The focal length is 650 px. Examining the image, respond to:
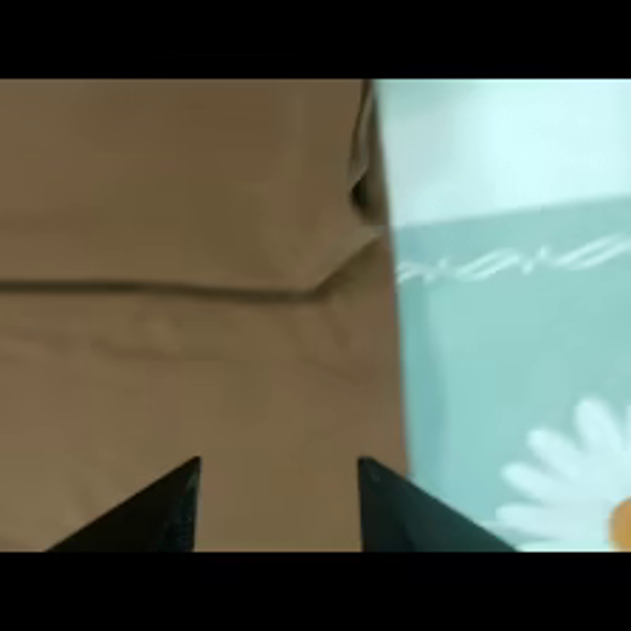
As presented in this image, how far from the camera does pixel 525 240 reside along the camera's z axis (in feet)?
0.770

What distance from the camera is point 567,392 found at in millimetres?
251

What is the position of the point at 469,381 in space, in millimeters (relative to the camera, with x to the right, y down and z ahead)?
(80, 13, 266)

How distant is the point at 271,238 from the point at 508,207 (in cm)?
9.6

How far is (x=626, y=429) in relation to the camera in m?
0.248

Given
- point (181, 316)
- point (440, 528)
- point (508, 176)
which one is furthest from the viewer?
point (181, 316)

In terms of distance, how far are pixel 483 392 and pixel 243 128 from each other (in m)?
0.146

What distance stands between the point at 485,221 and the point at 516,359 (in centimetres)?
5.6

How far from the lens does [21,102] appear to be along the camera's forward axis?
30.1 cm

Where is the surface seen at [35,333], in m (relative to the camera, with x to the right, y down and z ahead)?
(-0.133, -0.009, 0.361)

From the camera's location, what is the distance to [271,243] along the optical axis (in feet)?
0.911

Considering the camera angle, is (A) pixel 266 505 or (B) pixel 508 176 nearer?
(B) pixel 508 176

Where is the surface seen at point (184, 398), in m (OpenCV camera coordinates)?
(-0.046, 0.025, 0.334)

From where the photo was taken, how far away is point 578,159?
218 millimetres

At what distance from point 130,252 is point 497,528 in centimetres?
21.2

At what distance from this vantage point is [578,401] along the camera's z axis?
9.87 inches

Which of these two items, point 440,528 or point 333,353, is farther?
point 333,353

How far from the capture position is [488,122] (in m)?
0.225

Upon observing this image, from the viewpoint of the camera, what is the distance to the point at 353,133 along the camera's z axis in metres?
0.245

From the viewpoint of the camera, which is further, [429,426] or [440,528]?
[429,426]

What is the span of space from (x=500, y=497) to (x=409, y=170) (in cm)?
14.6

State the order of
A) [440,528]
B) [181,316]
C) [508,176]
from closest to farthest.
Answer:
[440,528] < [508,176] < [181,316]

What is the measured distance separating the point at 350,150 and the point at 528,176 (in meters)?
0.065
